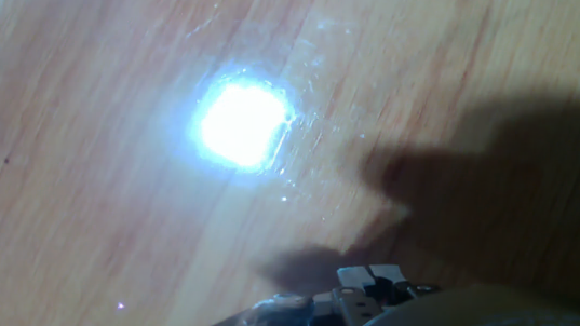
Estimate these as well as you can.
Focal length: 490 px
Does the point at x=491, y=41 fall at a range of less than 0.4 metres from the camera? True or false?
True
does the point at x=429, y=170 sit further than 0.2 metres away from the lens
True or false?
True
Camera-to-point at x=138, y=174 range? Roughly is fine.
Around 0.28 metres
Checking: how far is the point at x=181, y=44 from the point at x=485, y=231? Roughly is fine.
Around 0.20 metres
how far away is the point at x=181, y=44 from the camera in this shot
Roughly is fine.
Around 0.28 metres
If I'm looking through this camera, how far away is the point at x=485, y=231? Roughly is fine.
Around 0.28 metres
How far is the point at x=432, y=39 from me, looking through this camera? Roughly is fine.
Around 0.27 metres
